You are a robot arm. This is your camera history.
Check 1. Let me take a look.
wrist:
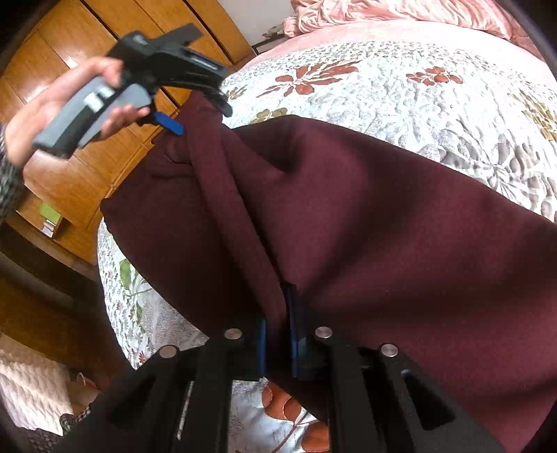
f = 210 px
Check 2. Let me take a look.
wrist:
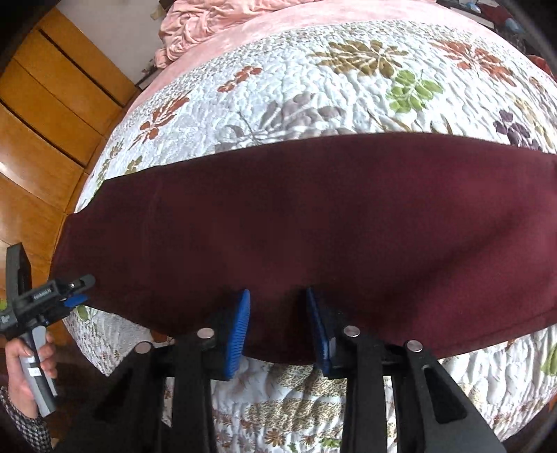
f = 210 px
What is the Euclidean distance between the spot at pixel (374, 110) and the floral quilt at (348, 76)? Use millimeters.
75 millimetres
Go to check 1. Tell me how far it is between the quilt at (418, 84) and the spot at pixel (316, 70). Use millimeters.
185 millimetres
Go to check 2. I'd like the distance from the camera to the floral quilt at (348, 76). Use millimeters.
183 millimetres
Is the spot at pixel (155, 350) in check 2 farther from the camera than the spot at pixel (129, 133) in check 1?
no
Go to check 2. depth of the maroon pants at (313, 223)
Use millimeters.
121 millimetres
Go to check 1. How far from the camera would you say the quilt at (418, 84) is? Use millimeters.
158 millimetres
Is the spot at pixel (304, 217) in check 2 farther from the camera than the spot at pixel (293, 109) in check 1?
no
